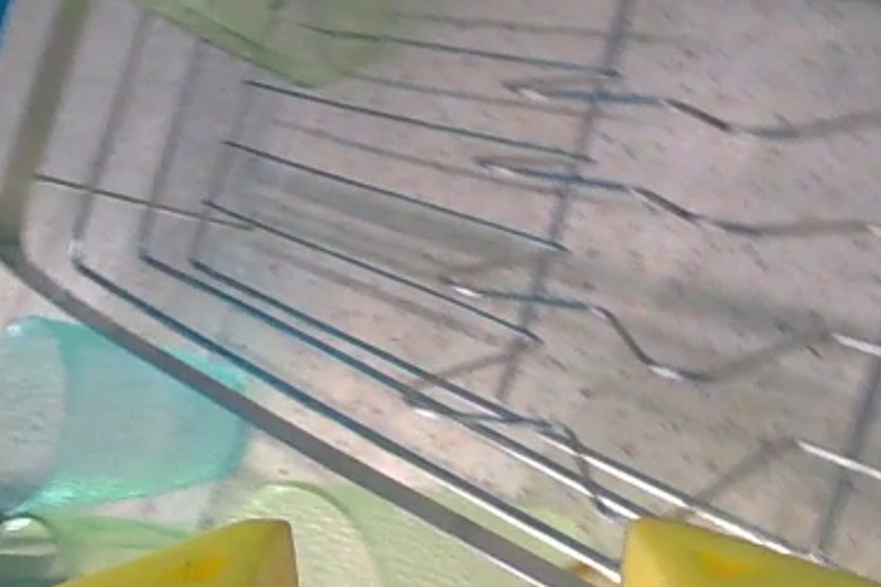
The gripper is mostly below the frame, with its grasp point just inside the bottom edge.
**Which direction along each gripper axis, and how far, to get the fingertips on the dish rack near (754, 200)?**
Right 9.6 centimeters / down 5.1 centimeters / forward 19.9 centimeters.

